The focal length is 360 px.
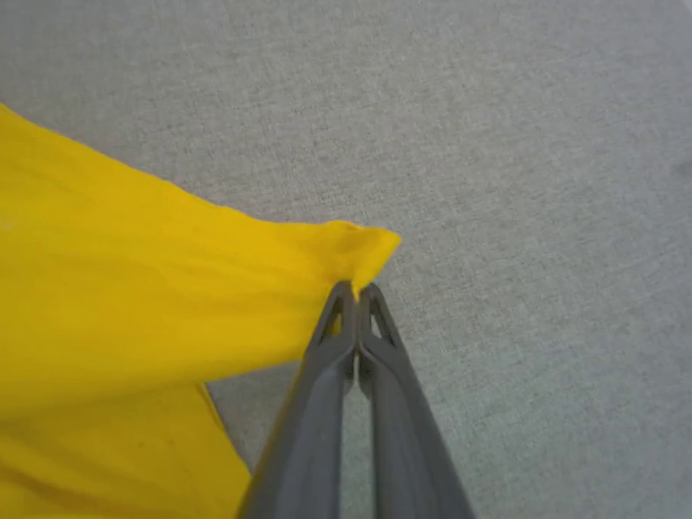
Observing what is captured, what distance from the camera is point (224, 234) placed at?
126 mm

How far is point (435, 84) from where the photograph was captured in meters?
0.148

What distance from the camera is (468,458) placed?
0.127 m

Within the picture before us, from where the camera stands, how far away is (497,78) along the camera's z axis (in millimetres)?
150

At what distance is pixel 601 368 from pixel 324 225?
4.66 inches

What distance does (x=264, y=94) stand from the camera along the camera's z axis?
0.143 metres

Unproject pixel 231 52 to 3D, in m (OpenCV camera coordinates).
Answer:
(-0.047, -0.086, 0.145)

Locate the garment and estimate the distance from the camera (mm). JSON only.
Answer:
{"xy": [60, 287], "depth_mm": 121}

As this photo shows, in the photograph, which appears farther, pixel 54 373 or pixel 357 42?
pixel 357 42

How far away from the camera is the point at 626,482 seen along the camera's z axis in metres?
0.128

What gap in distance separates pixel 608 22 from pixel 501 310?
5.83 inches

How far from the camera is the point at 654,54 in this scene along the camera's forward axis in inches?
6.30

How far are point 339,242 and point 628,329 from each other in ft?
0.386

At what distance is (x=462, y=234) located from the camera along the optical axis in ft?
0.457

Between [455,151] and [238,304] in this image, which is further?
[455,151]

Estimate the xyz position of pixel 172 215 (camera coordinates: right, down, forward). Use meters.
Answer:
(-0.062, -0.016, 0.127)

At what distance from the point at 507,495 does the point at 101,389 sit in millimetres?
146
